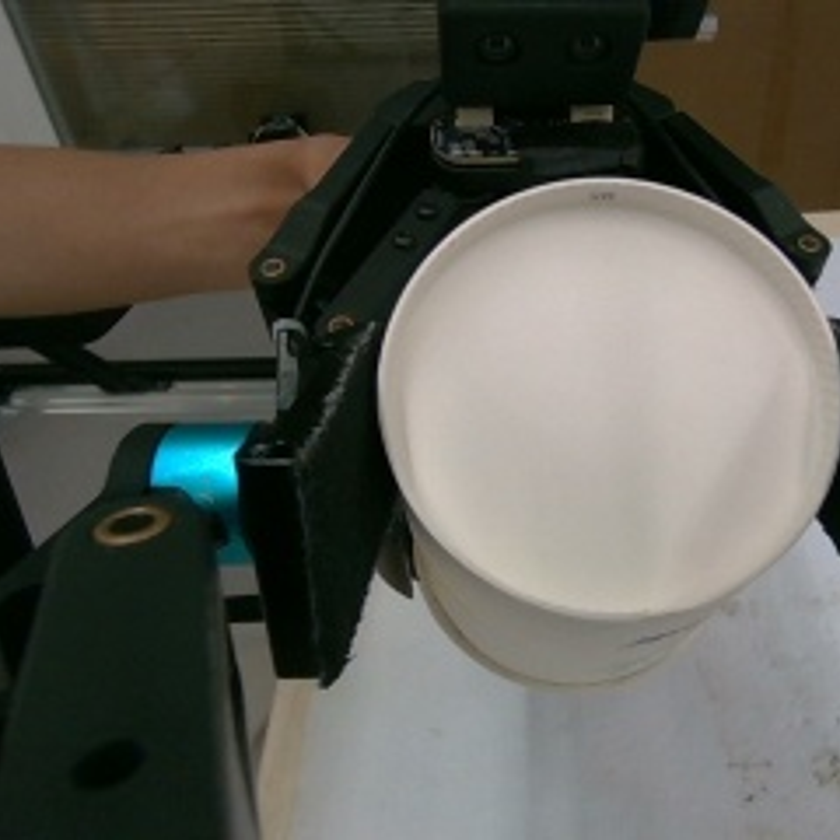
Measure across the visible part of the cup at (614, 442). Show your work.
Actual span: about 5.4 cm
Edges: (442, 245), (739, 585)
Span in the image = sqrt((739 - 442)^2 + (585 - 245)^2) = 451 px
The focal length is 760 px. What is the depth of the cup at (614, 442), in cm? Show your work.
Depth = focal length * actual span / span in the image = 760 * 5.4 / 451 = 9.1 cm
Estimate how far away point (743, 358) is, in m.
0.10
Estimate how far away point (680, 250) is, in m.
0.10
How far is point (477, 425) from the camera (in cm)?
9.3
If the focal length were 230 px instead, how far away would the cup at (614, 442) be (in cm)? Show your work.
Depth = focal length * actual span / span in the image = 230 * 5.4 / 451 = 2.8 cm
